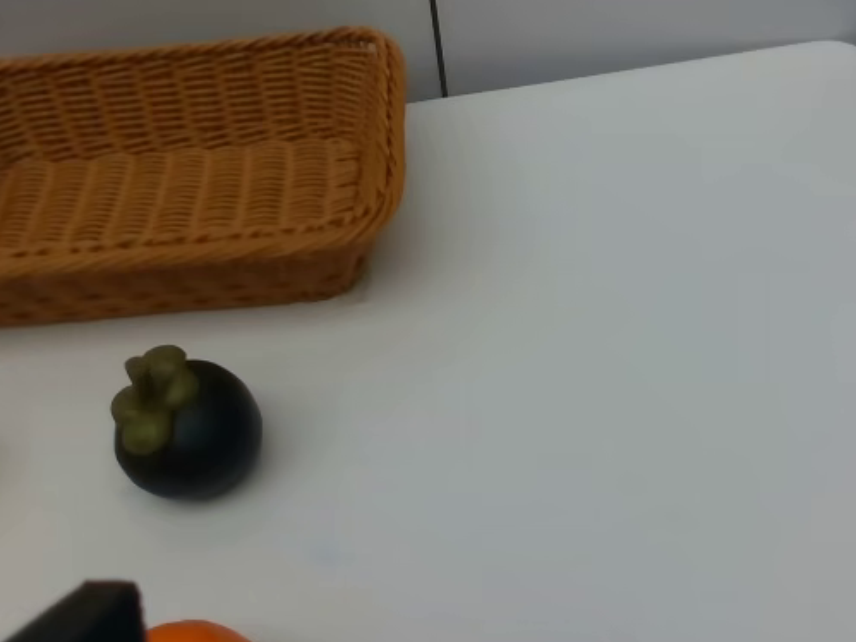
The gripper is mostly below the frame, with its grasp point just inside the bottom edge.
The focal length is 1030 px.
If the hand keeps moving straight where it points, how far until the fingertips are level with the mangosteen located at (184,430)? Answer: Something like 11.8 in.
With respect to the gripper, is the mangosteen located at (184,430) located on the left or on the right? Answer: left
